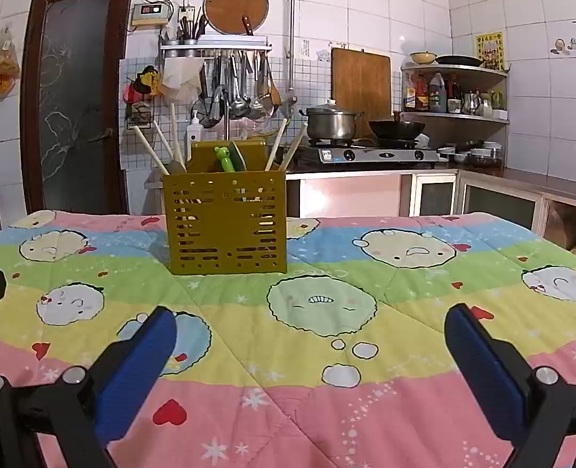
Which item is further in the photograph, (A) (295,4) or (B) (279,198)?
(A) (295,4)

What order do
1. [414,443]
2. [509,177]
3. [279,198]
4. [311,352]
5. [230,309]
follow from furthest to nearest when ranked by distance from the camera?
[509,177]
[279,198]
[230,309]
[311,352]
[414,443]

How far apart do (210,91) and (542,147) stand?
196.3cm

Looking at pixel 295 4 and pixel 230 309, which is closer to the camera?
pixel 230 309

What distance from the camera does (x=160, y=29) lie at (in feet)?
4.607

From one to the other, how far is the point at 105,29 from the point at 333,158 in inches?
55.90

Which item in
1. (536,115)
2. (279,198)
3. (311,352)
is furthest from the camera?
(536,115)

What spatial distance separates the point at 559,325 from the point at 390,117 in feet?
6.478

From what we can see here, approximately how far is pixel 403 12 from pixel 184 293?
234.3 centimetres

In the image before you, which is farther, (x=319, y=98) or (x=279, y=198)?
(x=319, y=98)

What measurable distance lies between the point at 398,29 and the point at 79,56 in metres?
2.017

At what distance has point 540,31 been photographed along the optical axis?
4.167 ft

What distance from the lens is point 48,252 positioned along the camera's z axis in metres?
0.436

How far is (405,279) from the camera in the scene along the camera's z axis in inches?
14.66

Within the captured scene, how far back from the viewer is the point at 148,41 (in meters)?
1.412

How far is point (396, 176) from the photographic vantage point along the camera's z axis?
1.531 m

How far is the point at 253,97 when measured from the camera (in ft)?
5.332

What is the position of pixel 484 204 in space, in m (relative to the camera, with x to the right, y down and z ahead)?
(0.993, -0.134, 1.448)

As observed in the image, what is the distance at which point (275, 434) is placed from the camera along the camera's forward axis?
0.588 ft

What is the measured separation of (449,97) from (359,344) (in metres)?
2.109

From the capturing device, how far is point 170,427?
0.586ft

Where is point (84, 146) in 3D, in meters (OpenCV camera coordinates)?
(-1.110, -0.448, 1.485)

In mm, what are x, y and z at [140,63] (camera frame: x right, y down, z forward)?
(-792, -877, 1436)
